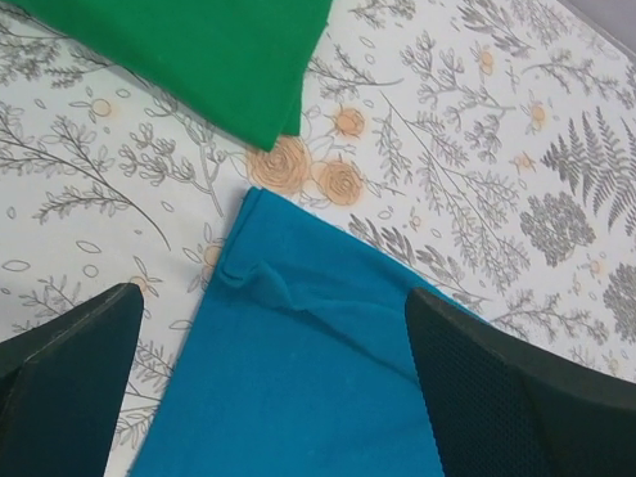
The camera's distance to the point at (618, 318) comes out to 395 millimetres.
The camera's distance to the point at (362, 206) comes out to 304 millimetres.
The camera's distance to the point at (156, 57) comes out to 235 millimetres.
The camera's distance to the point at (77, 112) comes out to 235 millimetres.
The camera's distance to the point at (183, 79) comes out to 243 millimetres.
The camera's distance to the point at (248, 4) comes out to 265 millimetres.
